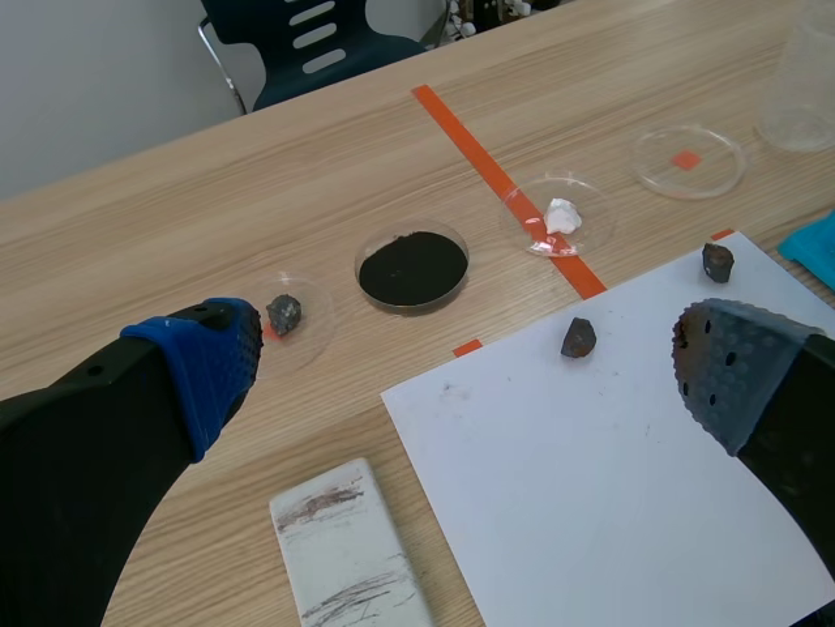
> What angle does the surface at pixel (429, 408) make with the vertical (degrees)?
Around 88 deg.
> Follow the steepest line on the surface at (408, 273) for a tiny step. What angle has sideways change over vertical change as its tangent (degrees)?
Around 88 deg.
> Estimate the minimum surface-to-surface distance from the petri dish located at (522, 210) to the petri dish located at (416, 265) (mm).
Around 34 mm.
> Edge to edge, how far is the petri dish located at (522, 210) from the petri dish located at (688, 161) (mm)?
Around 37 mm.
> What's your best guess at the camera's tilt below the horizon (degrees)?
Around 53 deg.
